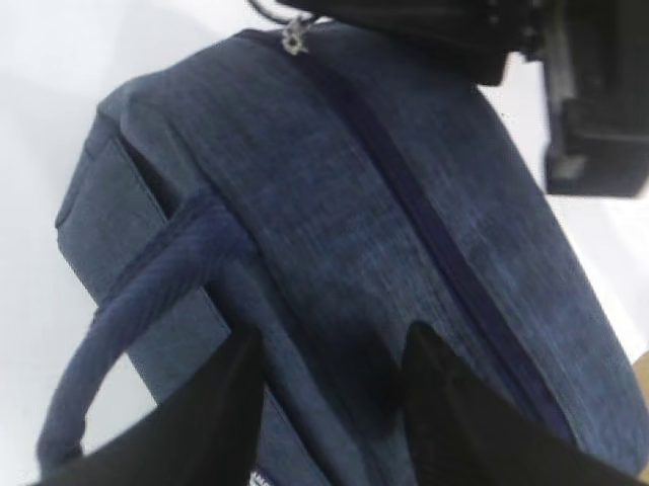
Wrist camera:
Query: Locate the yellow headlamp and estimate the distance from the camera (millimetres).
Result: no yellow headlamp visible
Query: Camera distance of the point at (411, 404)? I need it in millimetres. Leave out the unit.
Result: 109
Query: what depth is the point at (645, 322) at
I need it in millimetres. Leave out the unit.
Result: 468
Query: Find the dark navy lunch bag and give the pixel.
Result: (355, 203)
